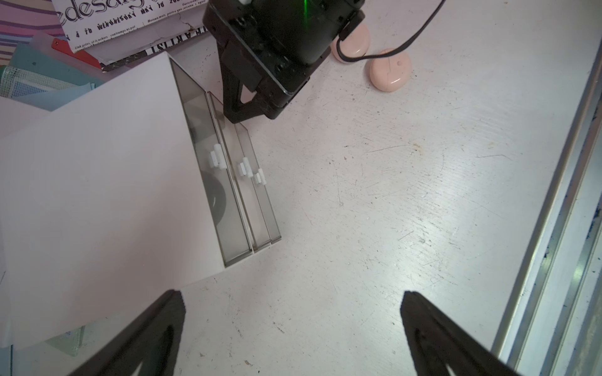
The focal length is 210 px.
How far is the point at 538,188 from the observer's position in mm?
237

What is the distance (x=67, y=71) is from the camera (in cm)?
30.6

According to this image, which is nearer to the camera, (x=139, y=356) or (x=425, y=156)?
(x=139, y=356)

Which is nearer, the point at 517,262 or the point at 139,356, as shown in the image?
the point at 139,356

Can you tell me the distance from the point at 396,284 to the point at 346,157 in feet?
0.51

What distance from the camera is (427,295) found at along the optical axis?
0.24 meters

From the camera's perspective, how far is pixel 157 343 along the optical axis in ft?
0.24

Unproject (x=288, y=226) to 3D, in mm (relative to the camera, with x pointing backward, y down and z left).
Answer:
(-273, 51, 17)

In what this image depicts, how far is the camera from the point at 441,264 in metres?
0.24

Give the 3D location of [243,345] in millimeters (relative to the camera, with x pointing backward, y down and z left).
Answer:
(-263, 189, 72)

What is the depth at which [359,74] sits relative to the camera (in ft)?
0.92

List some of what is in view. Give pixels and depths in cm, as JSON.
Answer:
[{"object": "desk", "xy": [390, 195], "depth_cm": 25.8}]

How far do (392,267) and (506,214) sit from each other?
0.458 ft

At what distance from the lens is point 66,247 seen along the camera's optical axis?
0.15m

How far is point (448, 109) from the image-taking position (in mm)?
260

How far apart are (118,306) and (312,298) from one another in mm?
187

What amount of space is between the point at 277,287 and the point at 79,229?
19.6 cm

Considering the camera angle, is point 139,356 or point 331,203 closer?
point 139,356
